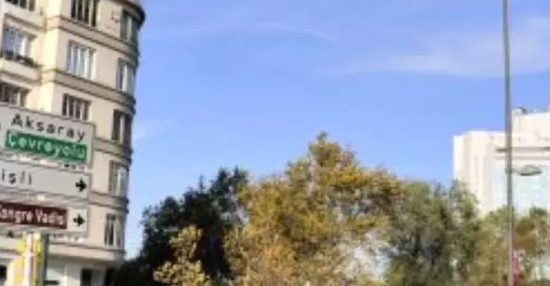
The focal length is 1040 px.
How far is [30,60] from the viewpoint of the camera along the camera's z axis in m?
51.3

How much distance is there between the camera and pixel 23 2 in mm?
52043

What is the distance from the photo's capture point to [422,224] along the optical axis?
235ft

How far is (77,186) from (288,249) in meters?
42.8

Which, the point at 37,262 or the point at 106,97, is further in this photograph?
the point at 106,97

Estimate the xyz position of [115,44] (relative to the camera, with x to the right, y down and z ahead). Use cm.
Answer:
(-828, -516, 5534)

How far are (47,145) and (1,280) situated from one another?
38.0 meters

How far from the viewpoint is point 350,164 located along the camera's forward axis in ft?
188

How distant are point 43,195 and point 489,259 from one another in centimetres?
6842

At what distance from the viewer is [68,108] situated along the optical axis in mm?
51928

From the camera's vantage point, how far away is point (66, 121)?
13.3 meters

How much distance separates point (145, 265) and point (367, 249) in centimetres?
1821

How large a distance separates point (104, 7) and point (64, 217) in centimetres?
4356

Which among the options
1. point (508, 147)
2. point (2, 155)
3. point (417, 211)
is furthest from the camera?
point (417, 211)

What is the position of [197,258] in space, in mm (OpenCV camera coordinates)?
(-5192, 7806, 70808)

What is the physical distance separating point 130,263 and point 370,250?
66.0 feet

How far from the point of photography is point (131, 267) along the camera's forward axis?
71.6 meters

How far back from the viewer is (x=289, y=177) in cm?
5759

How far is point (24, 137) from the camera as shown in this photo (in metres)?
12.6

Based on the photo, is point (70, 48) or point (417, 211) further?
point (417, 211)

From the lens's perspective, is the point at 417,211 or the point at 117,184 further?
the point at 417,211

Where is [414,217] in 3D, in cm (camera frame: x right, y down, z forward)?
(961, 511, 7103)

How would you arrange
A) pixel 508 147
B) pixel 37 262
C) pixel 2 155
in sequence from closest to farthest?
1. pixel 2 155
2. pixel 37 262
3. pixel 508 147
